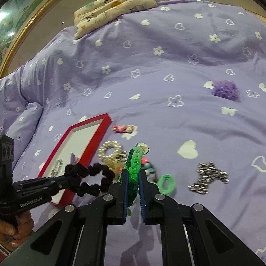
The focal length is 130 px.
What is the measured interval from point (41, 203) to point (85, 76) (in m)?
0.57

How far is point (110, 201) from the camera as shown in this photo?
69mm

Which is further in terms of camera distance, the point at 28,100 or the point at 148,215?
the point at 28,100

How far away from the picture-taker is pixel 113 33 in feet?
1.45

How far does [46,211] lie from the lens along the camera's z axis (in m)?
0.19

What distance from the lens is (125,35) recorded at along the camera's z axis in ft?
1.44

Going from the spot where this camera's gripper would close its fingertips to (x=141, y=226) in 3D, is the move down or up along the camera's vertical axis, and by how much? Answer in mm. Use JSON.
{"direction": "down", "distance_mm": 81}

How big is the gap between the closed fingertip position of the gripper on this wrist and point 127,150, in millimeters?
139

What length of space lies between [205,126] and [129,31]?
50.7 centimetres

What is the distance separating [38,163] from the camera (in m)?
0.41

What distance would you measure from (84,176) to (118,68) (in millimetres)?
480

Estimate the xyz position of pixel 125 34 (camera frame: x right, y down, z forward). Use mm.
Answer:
(-33, -443, 435)

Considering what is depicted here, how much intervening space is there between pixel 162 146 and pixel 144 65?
15.03 inches

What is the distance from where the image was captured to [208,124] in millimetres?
218

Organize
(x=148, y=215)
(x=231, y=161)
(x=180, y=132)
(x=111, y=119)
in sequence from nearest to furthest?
1. (x=148, y=215)
2. (x=231, y=161)
3. (x=180, y=132)
4. (x=111, y=119)

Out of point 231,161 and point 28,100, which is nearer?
point 231,161

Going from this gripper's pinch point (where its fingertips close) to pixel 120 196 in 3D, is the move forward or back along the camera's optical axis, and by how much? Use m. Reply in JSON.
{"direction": "back", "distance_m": 0.049}

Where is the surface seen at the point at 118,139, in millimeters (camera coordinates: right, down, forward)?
(-34, 15, 309)

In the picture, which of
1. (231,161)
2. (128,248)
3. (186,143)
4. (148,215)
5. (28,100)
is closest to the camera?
(148,215)

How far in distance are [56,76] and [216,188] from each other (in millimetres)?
785

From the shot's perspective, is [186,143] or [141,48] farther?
[141,48]

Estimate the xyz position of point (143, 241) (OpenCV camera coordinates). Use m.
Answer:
(0.014, 0.137, 0.115)

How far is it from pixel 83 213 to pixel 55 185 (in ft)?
0.39

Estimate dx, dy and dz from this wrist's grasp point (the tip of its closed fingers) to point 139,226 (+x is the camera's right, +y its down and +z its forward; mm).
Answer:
(8, 81, 9)

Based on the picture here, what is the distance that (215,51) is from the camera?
0.32 metres

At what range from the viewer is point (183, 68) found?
15.58 inches

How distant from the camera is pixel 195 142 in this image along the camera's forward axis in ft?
0.70
